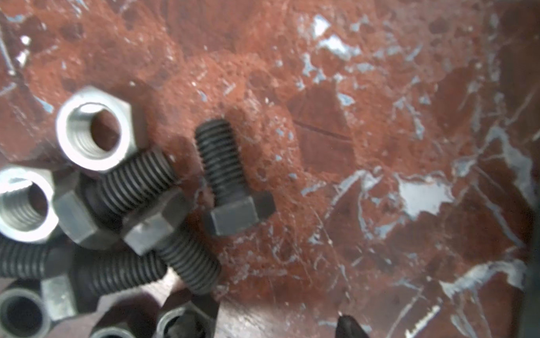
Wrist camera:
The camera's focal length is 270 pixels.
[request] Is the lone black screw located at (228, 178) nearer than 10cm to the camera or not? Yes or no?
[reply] Yes
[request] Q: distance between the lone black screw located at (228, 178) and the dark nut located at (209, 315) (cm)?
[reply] 4.9cm
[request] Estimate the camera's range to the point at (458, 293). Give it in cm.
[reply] 11.0cm
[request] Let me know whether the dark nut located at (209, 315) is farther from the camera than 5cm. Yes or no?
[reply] Yes
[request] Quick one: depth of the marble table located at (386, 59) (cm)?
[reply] 9.8cm
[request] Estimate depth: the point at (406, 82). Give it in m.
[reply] 0.099m
